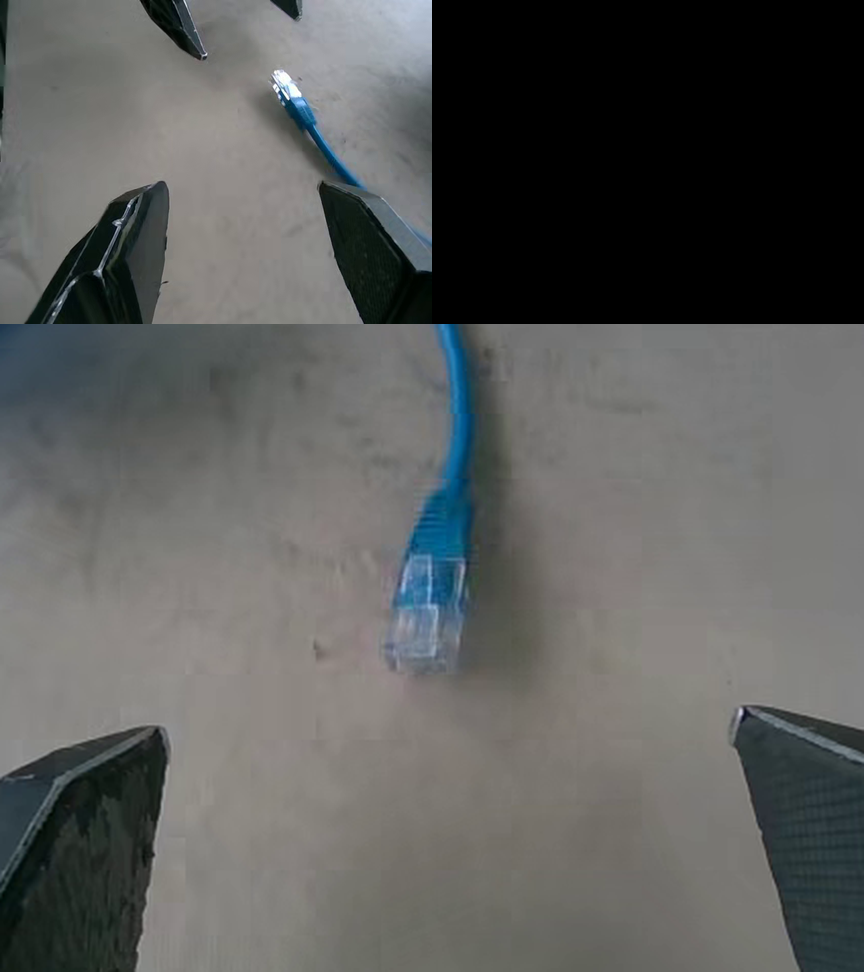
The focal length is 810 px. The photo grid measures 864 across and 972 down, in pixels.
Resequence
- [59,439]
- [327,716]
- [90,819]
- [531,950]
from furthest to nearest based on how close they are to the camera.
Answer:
[59,439] > [327,716] > [531,950] > [90,819]

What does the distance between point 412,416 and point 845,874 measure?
13.6 centimetres

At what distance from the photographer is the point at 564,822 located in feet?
0.418

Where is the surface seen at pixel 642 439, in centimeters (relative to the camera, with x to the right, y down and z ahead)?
(4.7, -4.7, 18.8)

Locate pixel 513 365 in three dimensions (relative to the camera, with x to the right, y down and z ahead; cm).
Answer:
(1.9, -6.7, 19.7)

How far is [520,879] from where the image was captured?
0.121 m

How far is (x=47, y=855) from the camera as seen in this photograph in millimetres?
63

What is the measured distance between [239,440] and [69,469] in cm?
3.5

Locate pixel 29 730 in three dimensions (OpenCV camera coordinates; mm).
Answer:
(-66, 13, 127)

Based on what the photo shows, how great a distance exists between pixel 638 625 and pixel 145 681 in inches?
3.56

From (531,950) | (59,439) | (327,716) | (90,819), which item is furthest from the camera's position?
(59,439)

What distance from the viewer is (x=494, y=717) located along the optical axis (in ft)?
0.457

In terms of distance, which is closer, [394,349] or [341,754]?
[341,754]

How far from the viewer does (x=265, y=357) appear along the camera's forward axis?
0.627 ft

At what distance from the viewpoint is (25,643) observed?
0.138m

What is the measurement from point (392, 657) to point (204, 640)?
3.4 cm

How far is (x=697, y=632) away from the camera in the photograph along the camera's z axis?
15.4cm

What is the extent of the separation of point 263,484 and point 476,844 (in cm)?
8.8

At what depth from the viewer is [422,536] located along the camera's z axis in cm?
15.0

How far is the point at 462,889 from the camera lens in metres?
0.119

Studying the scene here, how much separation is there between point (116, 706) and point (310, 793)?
3.7cm

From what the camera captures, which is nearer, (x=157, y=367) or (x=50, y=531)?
(x=50, y=531)
